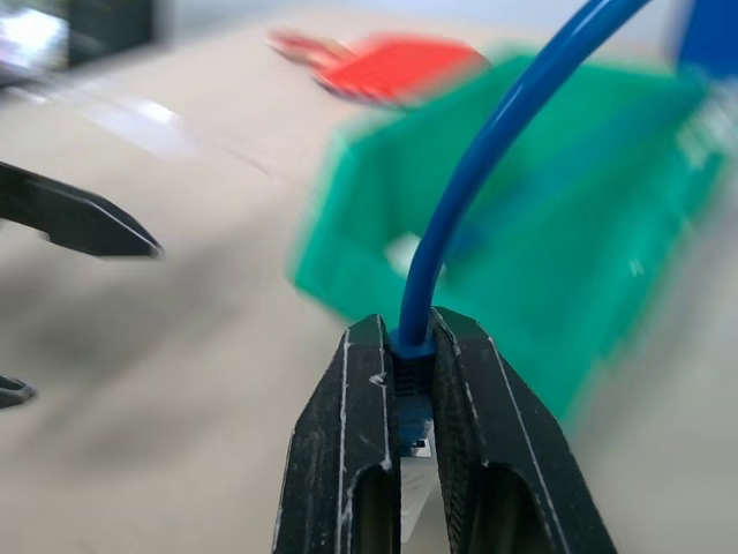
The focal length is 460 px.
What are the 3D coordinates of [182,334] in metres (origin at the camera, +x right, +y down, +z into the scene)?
(-0.083, 0.027, 0.210)

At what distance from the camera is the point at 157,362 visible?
0.652 ft

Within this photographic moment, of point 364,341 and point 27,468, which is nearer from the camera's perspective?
point 364,341

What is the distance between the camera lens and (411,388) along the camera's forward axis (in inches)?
3.44

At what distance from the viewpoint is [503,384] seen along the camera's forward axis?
67 millimetres

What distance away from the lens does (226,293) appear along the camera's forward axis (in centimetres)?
22.7

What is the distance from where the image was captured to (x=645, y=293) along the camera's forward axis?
134 millimetres

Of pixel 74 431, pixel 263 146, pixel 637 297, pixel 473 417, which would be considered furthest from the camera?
pixel 263 146

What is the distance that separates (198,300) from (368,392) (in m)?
0.179

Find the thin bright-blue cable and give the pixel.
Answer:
(467,176)

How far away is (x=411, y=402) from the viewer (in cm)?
9.0

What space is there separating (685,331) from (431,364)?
0.157 m

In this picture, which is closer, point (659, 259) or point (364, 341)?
point (364, 341)

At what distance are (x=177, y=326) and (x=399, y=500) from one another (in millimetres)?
180

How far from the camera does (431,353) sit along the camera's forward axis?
84 mm

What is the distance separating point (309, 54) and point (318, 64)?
0.039 meters

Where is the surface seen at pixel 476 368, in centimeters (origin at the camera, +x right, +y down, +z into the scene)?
(1.8, 1.4, 7.0)

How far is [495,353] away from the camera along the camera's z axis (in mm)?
73
